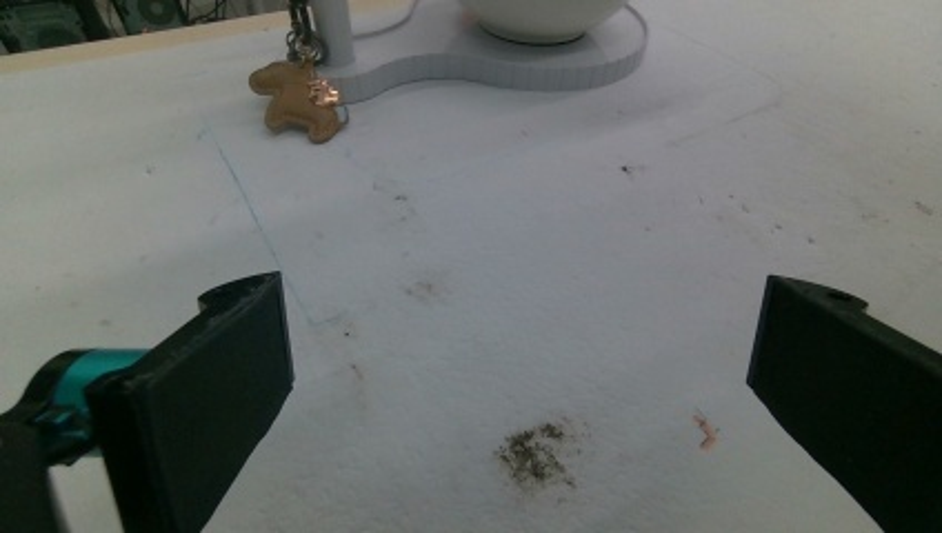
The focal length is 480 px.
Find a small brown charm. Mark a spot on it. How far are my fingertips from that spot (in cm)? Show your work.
Where the fingertips would meet: pixel (512, 298), depth: about 11.4 cm
Small brown charm: pixel (305, 98), depth: about 25.2 cm
Ahead = object depth - fingertip depth = 25.2 - 11.4 = 13.8 cm
Right of the fingertips: about -9.6 cm
Down from the fingertips: about -9.5 cm
Total distance = sqrt(ahead^2 + right^2 + down^2) = sqrt(13.8^2 + (-9.6)^2 + (-9.5)^2) = 19.3 cm
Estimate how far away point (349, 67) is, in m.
0.275
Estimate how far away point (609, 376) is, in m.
0.165
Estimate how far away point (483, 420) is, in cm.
15.2
